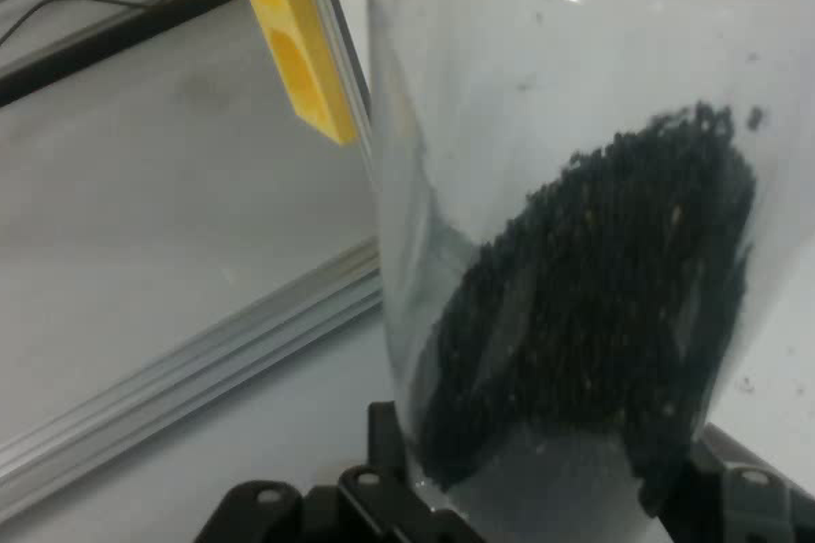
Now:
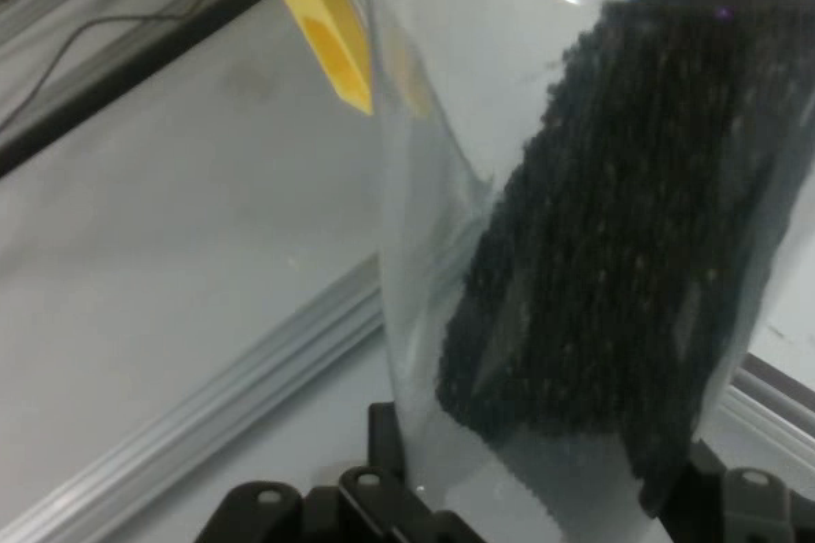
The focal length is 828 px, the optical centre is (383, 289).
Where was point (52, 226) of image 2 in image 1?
out of view
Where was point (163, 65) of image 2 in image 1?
[123, 50]
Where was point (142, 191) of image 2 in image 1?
[77, 187]
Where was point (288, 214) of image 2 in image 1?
[228, 227]
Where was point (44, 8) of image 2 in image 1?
out of view
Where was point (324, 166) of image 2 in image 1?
[270, 184]
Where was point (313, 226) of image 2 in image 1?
[253, 242]
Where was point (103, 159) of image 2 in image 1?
[40, 151]
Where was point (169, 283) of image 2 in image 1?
[95, 283]
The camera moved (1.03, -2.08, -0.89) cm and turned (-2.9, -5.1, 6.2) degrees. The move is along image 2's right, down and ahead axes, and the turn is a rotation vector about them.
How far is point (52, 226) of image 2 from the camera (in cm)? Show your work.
In image 1: out of view, so can't triangulate
Depth by eye ≈ 135.0 cm
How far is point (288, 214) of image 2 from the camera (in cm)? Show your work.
In image 1: (228, 227)
Lens distortion: small
With the camera's turn undone = (228, 227) rotated by (2.9, 5.1, -6.2) degrees = (295, 199)
Parallax in y = 199 − 214 = -15 px
Pixels from centre = 199 − 289 = -90 px
Depth = (focal length × move down − pixels from centre × move ahead) ÷ parallax = (828 × (-2.08) − (-90) × (-0.89)) ÷ (-15) = (-1722.24 − 80.1) ÷ (-15) = -1802.34 ÷ (-15) = 120.2 cm
